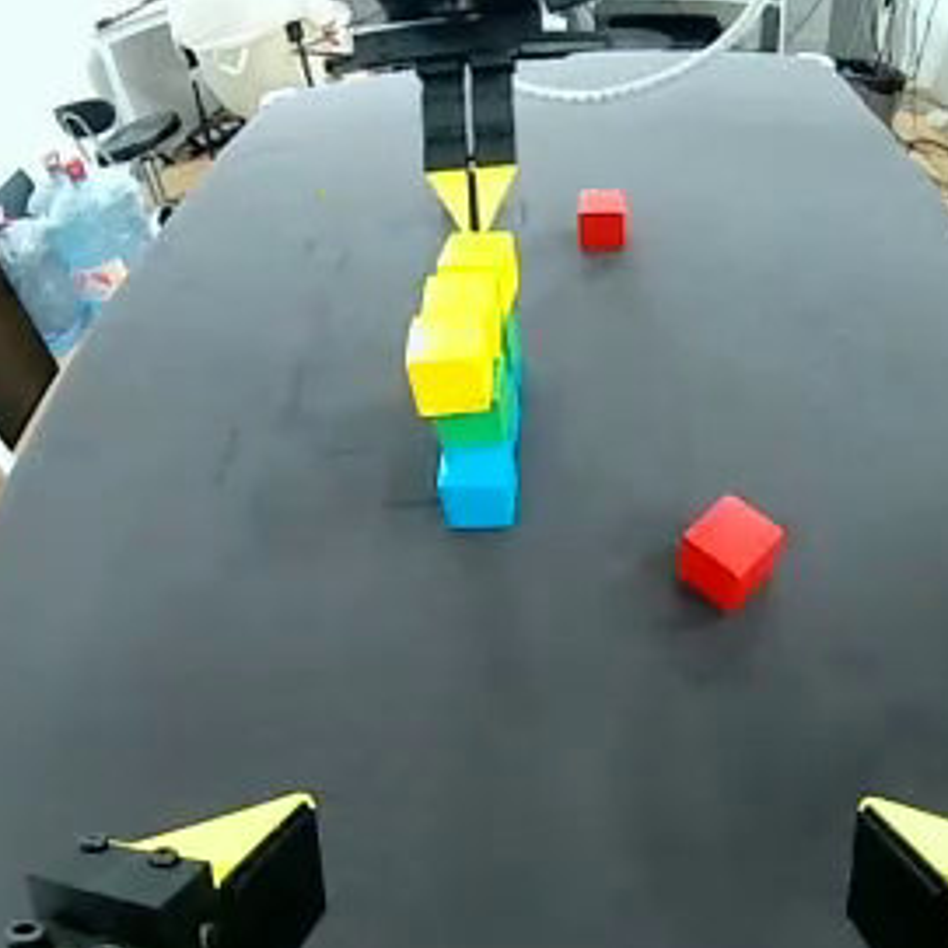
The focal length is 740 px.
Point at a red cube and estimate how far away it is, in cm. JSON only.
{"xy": [732, 543], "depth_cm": 29.3}
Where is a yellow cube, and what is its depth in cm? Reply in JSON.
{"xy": [453, 365], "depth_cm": 28.0}
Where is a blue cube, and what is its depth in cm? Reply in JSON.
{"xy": [474, 474], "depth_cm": 31.8}
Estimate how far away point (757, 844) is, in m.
0.248
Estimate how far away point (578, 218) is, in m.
0.451
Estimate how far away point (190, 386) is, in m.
0.414
